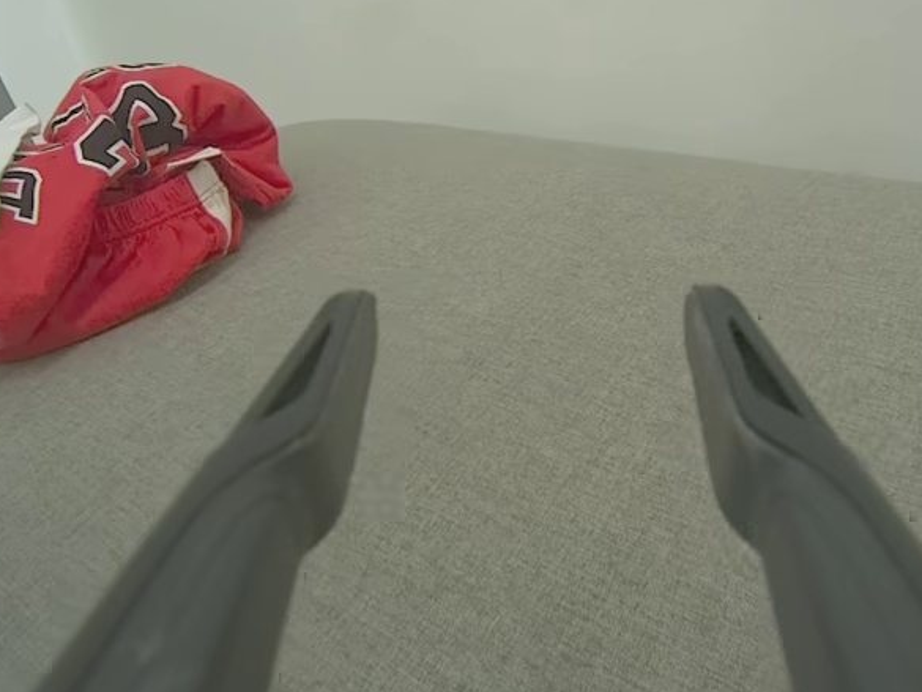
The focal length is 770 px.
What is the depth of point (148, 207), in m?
0.364
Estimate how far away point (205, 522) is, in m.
0.072
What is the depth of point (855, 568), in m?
0.068
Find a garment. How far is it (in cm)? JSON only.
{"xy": [147, 163], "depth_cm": 38.4}
